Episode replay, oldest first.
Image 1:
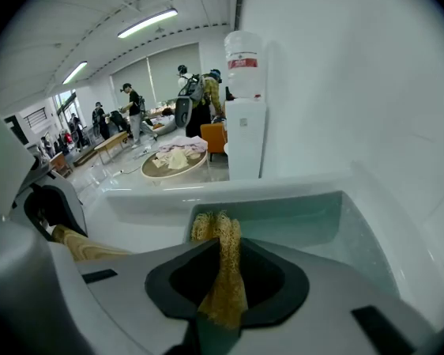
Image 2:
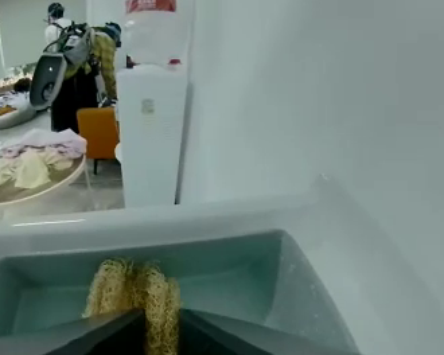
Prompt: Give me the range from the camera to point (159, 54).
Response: around 0.763 m

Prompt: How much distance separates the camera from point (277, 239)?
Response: around 0.146 m

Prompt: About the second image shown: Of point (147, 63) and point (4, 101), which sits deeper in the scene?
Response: point (4, 101)

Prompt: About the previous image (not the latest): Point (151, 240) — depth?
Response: around 0.141 m

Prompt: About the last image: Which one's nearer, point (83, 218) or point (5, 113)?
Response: point (83, 218)

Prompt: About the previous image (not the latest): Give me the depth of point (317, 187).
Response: around 0.151 m

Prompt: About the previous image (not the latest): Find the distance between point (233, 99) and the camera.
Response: around 0.794 m

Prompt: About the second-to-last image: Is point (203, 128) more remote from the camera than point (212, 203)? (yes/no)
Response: yes

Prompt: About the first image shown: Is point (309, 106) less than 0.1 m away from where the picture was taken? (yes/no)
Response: no

